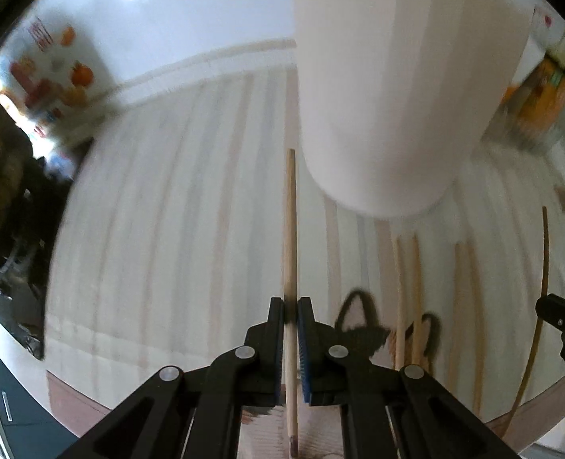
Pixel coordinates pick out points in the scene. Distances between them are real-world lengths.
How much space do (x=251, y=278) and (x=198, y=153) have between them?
6.38 inches

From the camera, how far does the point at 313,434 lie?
5.66 inches

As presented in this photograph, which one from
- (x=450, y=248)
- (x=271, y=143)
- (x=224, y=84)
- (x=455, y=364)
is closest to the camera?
(x=455, y=364)

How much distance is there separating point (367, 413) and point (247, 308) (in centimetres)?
15.6

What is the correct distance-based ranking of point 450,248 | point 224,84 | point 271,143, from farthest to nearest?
point 224,84 → point 271,143 → point 450,248

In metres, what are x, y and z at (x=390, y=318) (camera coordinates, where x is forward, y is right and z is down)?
(0.173, 0.087, 0.071)

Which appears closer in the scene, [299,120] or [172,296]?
[172,296]

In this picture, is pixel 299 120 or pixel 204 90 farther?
pixel 204 90

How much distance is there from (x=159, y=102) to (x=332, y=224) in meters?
0.347

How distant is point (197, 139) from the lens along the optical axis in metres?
0.275

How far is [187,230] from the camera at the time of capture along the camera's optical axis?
22.8cm

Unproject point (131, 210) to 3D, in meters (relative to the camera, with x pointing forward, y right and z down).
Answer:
(0.251, -0.180, -0.024)

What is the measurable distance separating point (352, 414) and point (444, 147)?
14.9 centimetres

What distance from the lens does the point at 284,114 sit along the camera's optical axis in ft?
0.887

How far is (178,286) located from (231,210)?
88mm

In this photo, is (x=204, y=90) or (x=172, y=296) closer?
(x=172, y=296)

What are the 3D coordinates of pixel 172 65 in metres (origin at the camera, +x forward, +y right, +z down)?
(0.301, -0.177, -0.267)

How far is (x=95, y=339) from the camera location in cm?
19.6

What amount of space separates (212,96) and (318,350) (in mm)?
349

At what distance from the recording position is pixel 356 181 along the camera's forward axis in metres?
0.168

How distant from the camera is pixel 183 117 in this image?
0.982 feet

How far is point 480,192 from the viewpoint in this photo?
0.659 ft

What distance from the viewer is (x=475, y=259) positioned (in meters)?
0.177
